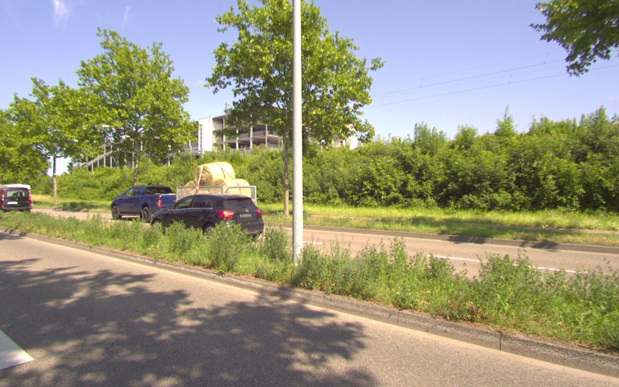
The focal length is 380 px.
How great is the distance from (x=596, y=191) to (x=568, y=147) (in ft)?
13.7

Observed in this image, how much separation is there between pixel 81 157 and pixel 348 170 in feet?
88.9

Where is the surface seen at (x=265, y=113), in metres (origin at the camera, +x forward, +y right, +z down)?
(18.41, -2.17, -3.76)

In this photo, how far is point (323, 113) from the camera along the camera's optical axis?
1665 cm

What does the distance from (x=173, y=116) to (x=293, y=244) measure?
69.5ft

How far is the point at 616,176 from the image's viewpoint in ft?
64.2

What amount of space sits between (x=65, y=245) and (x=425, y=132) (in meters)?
27.4

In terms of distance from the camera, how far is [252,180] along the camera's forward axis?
14.7m

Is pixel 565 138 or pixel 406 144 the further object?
pixel 406 144

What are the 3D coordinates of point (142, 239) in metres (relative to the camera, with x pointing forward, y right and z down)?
(9.07, -4.06, 1.10)

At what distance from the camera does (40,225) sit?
13.1 m

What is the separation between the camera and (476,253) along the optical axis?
9.53 meters

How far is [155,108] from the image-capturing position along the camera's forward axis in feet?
79.6

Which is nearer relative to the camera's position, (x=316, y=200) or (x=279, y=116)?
(x=279, y=116)

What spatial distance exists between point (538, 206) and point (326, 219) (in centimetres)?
1185

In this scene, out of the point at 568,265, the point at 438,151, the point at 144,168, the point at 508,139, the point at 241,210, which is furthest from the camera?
the point at 144,168

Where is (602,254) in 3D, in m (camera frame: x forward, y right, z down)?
(9.39, 6.76, 1.36)

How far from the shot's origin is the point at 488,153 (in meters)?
24.3

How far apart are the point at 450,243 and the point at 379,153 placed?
69.5ft

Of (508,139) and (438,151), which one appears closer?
(508,139)

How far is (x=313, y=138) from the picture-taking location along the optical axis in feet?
67.5

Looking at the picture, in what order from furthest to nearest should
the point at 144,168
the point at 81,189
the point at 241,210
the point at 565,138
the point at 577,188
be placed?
the point at 81,189 → the point at 144,168 → the point at 565,138 → the point at 577,188 → the point at 241,210

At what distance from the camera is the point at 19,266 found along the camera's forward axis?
7.37 metres
